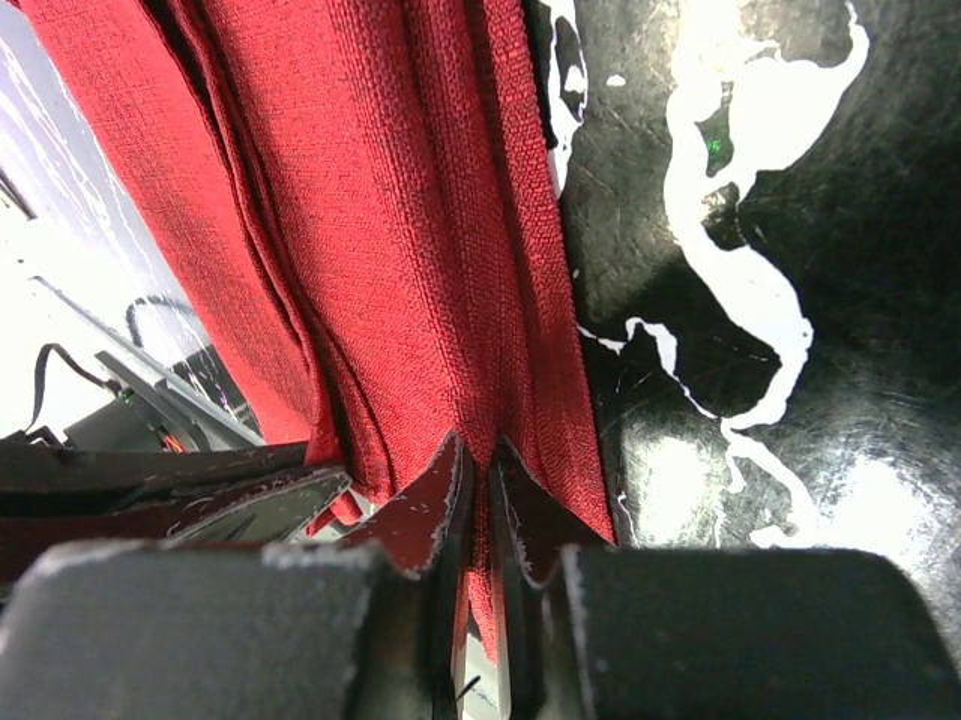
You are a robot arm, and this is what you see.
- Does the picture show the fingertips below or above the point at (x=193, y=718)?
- The fingertips appear above the point at (x=193, y=718) in the picture.
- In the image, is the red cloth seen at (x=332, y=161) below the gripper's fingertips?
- No.
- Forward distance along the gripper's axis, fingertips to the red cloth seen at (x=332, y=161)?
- About 0.042 m, forward only.
